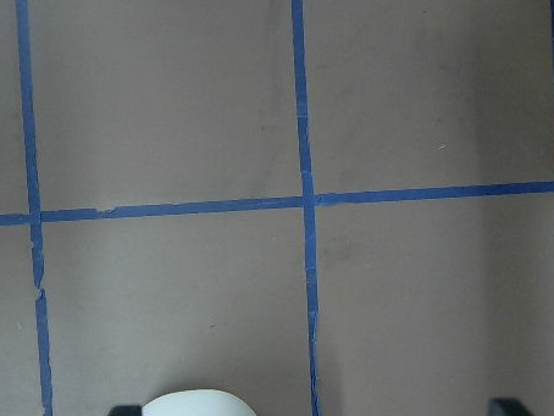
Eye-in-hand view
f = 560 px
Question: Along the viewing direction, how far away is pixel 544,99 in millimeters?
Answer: 514

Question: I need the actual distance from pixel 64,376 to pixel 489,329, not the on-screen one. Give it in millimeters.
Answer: 392

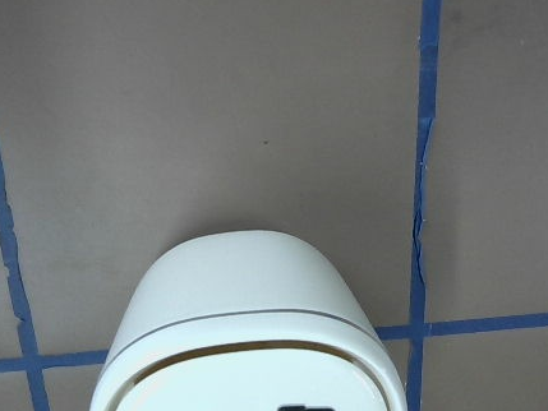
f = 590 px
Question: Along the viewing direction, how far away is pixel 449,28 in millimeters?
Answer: 325

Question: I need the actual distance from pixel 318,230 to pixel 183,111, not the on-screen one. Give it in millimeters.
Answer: 105

